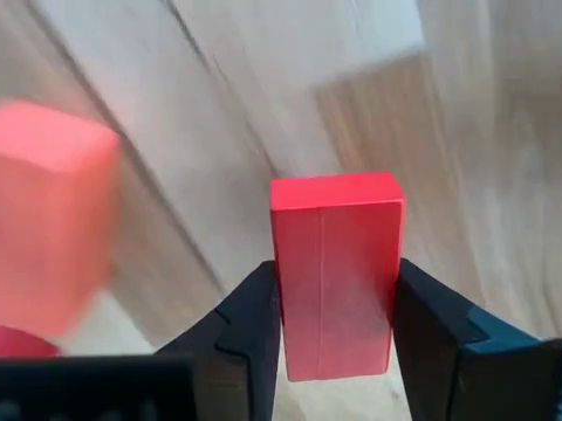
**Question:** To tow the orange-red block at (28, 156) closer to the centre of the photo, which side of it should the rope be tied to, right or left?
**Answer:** right

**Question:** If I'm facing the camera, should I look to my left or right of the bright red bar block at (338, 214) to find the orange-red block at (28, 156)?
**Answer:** right

